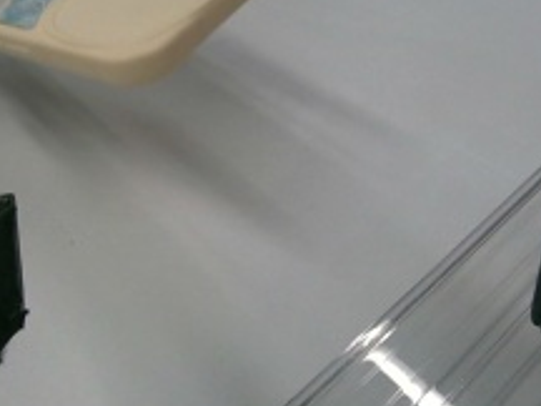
Out of the spot at (151,301) and the spot at (21,219), closest to the camera is the spot at (151,301).
Out of the spot at (259,151) and the spot at (462,296), closest to the camera is the spot at (462,296).
From where the picture was taken, the spot at (336,231) is about 23 cm away.
The spot at (371,299) sits 21 cm from the camera.
